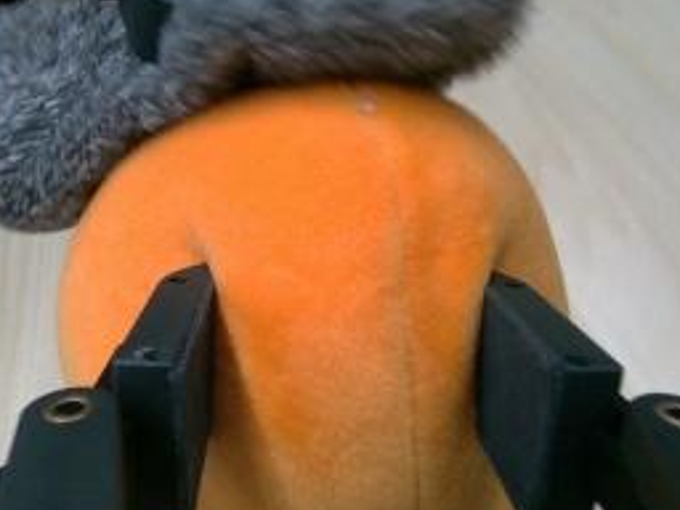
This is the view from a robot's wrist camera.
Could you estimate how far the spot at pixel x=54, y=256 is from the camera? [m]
~0.237 m
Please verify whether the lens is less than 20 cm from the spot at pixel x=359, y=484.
yes
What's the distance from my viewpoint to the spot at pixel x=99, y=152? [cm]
~12.9 cm
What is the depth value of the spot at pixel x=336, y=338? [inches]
~3.3 in
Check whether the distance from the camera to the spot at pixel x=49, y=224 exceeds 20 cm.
no
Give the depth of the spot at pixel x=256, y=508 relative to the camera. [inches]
~3.3 in
